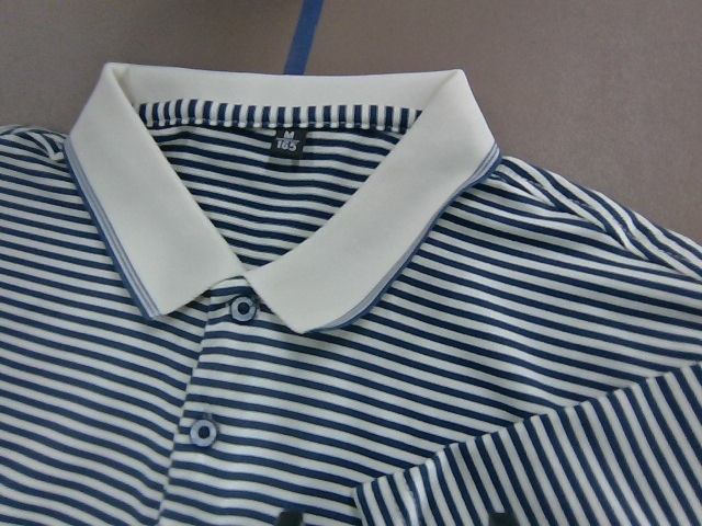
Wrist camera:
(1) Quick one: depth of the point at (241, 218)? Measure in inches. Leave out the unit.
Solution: 8.9
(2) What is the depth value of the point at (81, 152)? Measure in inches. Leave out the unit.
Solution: 9.1
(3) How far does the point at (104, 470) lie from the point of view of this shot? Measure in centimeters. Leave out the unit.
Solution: 19.9
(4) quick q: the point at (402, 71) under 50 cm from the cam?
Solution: Yes.
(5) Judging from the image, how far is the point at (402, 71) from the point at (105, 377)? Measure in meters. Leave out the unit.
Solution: 0.188
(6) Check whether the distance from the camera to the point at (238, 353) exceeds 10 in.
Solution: No.
